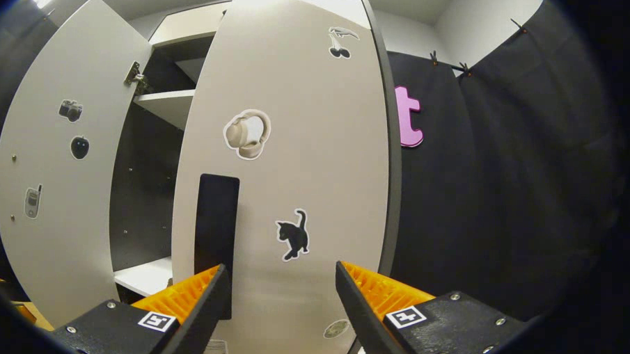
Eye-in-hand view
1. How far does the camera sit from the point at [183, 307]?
It's about 0.083 m away.
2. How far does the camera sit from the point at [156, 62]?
It's about 0.352 m away.
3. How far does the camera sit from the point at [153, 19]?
It's about 1.138 m away.
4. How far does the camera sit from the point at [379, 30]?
It's about 0.319 m away.
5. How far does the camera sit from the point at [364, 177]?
It's about 0.273 m away.
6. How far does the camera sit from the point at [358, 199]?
It's about 0.269 m away.
